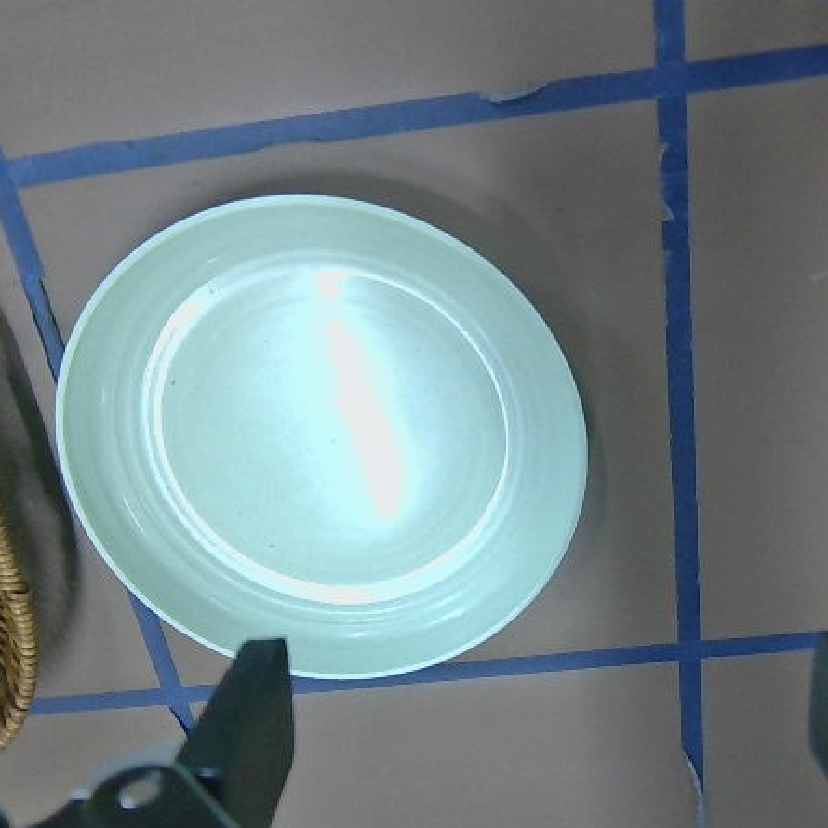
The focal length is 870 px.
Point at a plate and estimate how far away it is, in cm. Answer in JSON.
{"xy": [103, 484], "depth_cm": 33.7}
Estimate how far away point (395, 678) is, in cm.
39.8
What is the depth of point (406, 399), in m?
0.33
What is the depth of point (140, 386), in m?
0.33
